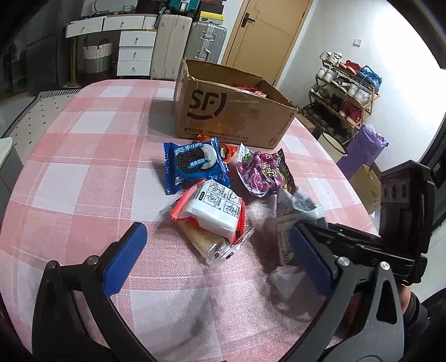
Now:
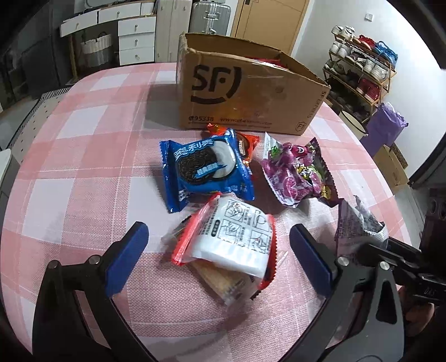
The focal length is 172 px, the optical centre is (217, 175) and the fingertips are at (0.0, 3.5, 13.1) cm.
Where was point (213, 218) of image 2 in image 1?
[200, 190]
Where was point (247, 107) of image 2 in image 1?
[228, 123]
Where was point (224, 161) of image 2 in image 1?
[209, 157]
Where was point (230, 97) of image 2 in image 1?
[216, 115]
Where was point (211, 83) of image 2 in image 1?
[204, 104]
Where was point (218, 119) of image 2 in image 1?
[206, 132]
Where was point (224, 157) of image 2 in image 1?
[209, 155]
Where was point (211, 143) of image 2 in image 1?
[201, 145]
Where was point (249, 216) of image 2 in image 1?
[225, 193]
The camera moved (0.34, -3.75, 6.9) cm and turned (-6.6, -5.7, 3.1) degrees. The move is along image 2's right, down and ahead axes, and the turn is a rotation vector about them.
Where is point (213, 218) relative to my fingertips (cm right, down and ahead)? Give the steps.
Same point in image 1: (200, 190)
Lens distortion: small
Without the rotation = (200, 190) rotated by (6.6, 5.7, -3.1) degrees = (218, 171)
Shift in y = 171 − 218 = -47 px
Pixels from centre = 171 − 175 = -4 px
Depth = (focal length × move down − pixels from centre × move ahead) / shift = (172 × (-3.75) − (-4) × 6.9) / (-47) = (-645 − (-27.6)) / (-47) = -617.4 / (-47) = 13.1 cm
Right of the camera = (x − centre x) × depth / focal length = (213 − 217) × 13.1 / 172 = -0.3 cm
Down from the camera = (y − centre y) × depth / focal length = (218 − 175) × 13.1 / 172 = 3.3 cm
Offset = (right, down, depth) − fingertips = (-0.3, 3.3, 13.1) − (0.0, 3.5, 13.1) = (-0.3, -0.2, 0.0) cm
Between the fingers? yes
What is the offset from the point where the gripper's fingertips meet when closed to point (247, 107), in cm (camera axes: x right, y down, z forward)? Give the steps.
Same point in image 1: (228, 123)
Lens distortion: small
Without the rotation = (228, 123) rotated by (6.6, 5.7, -3.1) degrees = (243, 99)
Shift in y = 99 − 107 = -8 px, too small to triangulate
Depth by eye ≈ 24.0 cm
Right of the camera ≈ 4.4 cm
Down from the camera ≈ -10.2 cm
Offset = (right, down, depth) − fingertips = (4.4, -10.2, 24.0) − (0.0, 3.5, 13.1) = (4.4, -13.7, 10.9) cm
Between the fingers? no
